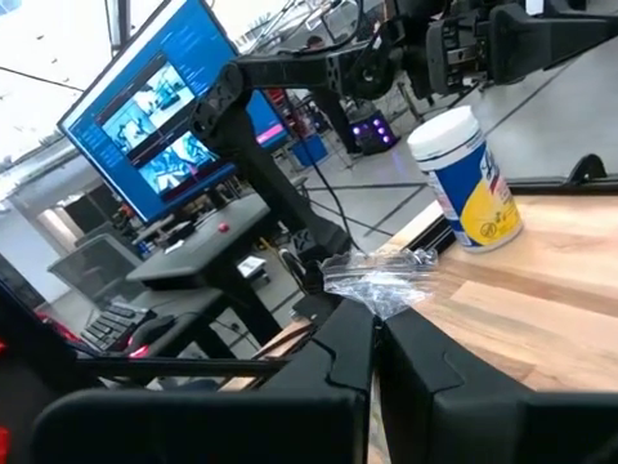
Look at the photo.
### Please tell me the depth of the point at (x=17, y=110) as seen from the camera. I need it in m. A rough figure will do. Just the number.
4.4

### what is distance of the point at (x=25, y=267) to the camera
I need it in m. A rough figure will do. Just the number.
4.7

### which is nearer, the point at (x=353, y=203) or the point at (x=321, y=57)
point at (x=321, y=57)

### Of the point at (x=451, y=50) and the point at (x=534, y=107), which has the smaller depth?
point at (x=451, y=50)

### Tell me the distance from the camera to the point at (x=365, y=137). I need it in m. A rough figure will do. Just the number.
5.5

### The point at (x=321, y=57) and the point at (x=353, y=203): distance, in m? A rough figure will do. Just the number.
3.9

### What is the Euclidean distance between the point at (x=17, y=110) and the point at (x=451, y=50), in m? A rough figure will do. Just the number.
5.3

